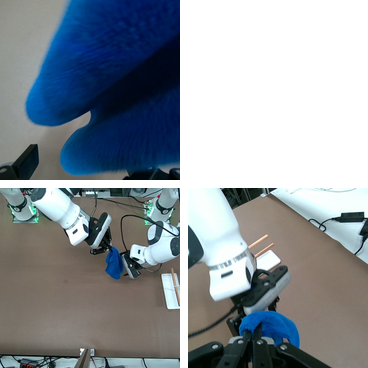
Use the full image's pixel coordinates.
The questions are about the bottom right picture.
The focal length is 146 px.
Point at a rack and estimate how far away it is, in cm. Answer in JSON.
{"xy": [269, 259], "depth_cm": 75.0}
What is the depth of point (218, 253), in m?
0.206
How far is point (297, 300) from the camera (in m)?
0.603
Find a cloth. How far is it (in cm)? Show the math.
Location: (283, 328)
Endpoints: (242, 318), (299, 336)
Apparent size = √((299 − 242)² + (336 − 318)²) = 60 px
Actual size ≈ 6.5 cm
Distance from the camera = focal length × actual size / apparent size = 146 × 6.5 / 60 = 15.8 cm
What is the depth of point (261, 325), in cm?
15.4
